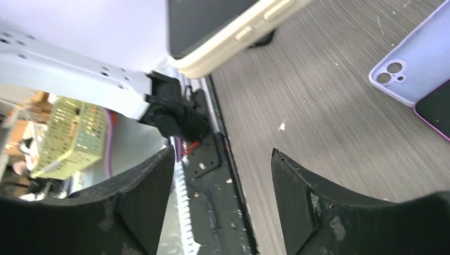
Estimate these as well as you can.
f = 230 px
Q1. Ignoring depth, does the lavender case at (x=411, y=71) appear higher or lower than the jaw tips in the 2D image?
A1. higher

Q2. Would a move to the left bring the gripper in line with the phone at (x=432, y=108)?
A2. nope

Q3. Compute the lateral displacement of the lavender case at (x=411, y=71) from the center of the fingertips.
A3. 23.7 cm right

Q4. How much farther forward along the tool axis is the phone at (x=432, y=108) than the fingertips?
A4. about 9.5 cm

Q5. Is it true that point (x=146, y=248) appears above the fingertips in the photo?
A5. nope

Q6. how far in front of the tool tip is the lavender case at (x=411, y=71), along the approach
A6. about 15.7 cm

